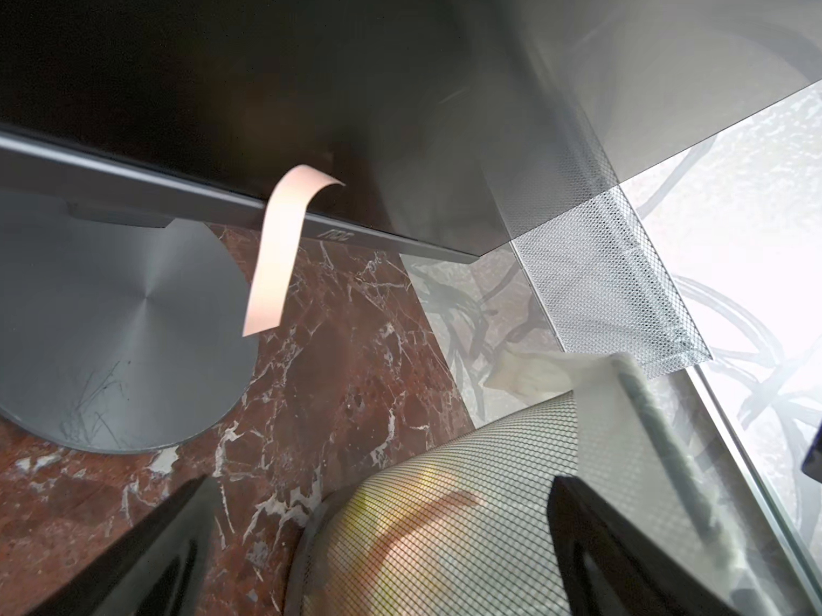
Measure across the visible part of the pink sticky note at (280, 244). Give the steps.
Real size ≈ 6.8 cm
Edge pixels: (243, 334), (313, 168)
Size in the image = sqrt((313 - 243)^2 + (334 - 168)^2) = 180 px
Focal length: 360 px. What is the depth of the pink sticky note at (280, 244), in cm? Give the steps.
Distance = focal length * real size / size in the image = 360 * 6.8 / 180 = 13.6 cm
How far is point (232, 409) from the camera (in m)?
0.297
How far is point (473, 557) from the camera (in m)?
0.200
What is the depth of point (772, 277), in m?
0.567
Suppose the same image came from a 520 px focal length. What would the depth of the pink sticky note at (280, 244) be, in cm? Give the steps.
Distance = focal length * real size / size in the image = 520 * 6.8 / 180 = 19.6 cm
